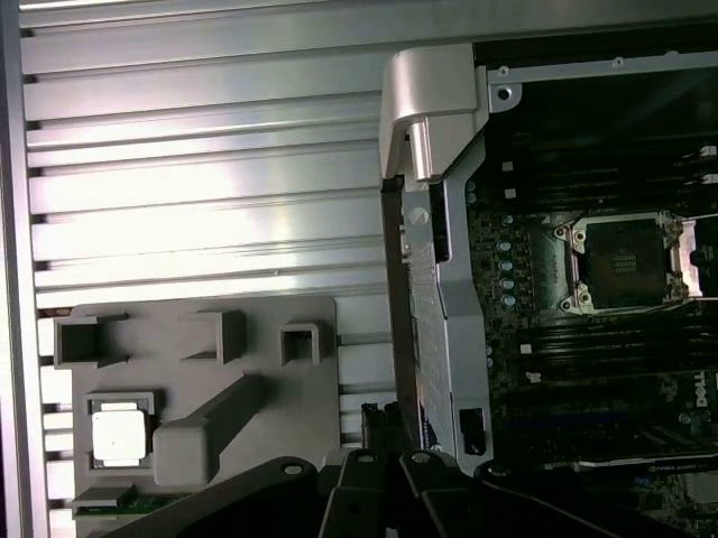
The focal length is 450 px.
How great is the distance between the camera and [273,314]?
35.7 cm

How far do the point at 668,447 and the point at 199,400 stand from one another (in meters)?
0.331

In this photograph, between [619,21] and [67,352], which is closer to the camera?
[67,352]

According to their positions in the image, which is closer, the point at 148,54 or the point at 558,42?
the point at 558,42

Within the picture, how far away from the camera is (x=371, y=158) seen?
1.182 feet

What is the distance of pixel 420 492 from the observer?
99 millimetres

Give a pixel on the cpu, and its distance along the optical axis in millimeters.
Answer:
(121,435), 343 millimeters

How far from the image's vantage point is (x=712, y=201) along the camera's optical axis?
1.099 ft

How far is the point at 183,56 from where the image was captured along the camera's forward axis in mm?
367

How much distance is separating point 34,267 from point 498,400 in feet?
1.296

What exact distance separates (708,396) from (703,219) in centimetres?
13.5

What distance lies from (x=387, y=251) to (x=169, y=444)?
198mm

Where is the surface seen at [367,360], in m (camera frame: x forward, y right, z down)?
(0.357, 0.009, 0.066)

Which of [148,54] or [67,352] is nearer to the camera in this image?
[67,352]

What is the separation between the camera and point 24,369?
1.208 ft

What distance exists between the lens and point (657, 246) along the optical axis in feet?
1.092

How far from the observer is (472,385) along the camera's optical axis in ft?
0.620

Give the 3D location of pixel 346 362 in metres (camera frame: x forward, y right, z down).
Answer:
(0.358, -0.009, 0.068)
